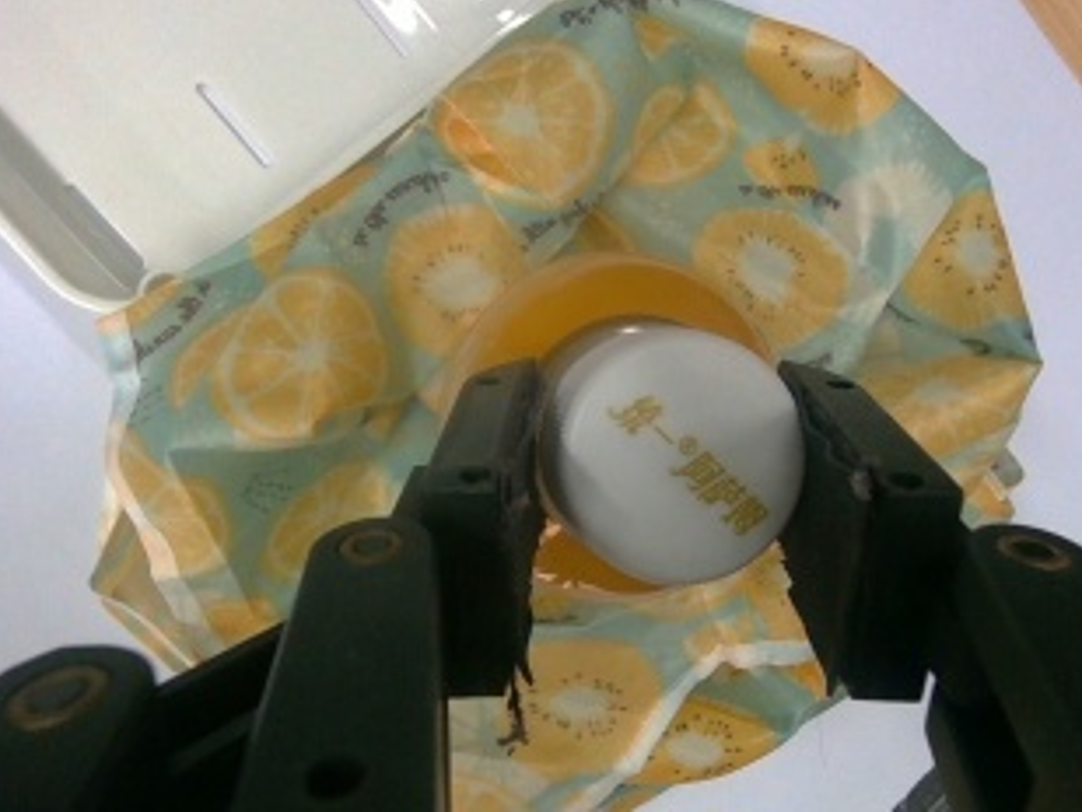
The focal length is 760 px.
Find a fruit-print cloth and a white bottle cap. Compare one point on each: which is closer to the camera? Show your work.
Fruit-print cloth: pixel (667, 127), depth ≈ 24.7 cm
White bottle cap: pixel (670, 439), depth ≈ 9.2 cm
Compare the depths: 9.2 < 24.7
Closer: white bottle cap
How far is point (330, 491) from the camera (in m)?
0.254
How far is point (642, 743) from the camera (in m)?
0.221
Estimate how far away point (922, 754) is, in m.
0.318
